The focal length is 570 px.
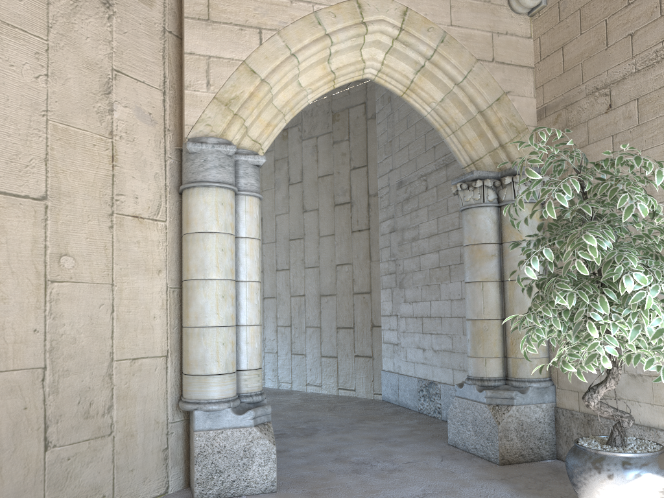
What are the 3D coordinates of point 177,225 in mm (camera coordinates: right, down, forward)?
(-803, -260, 2996)

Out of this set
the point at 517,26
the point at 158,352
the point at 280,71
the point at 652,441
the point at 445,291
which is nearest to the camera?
the point at 652,441

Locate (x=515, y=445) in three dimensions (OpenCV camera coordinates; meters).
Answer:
(1.05, 0.97, 3.28)

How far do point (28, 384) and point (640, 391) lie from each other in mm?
2768

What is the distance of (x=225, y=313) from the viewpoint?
2.84 meters

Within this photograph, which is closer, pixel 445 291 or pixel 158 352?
pixel 158 352

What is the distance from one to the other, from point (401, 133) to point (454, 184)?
187 cm

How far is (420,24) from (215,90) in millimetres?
1292

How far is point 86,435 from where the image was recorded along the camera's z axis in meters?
2.46

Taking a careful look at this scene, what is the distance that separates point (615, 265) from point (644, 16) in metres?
1.47

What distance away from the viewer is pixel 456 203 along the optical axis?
14.7 feet

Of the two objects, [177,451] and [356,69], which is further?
[356,69]

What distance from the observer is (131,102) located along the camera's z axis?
109 inches

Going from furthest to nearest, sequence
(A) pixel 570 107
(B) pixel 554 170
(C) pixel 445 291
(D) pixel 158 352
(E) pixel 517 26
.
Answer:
1. (C) pixel 445 291
2. (E) pixel 517 26
3. (A) pixel 570 107
4. (D) pixel 158 352
5. (B) pixel 554 170

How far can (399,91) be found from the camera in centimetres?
353

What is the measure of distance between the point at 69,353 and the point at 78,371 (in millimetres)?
91

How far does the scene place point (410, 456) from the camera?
349cm

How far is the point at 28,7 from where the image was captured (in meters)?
2.33

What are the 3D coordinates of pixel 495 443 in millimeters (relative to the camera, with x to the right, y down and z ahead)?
(933, 958, 3287)

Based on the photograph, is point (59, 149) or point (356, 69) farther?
point (356, 69)

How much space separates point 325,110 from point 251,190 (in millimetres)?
3744

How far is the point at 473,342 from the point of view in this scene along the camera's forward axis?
11.6 feet

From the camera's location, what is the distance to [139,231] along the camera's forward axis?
2770 millimetres
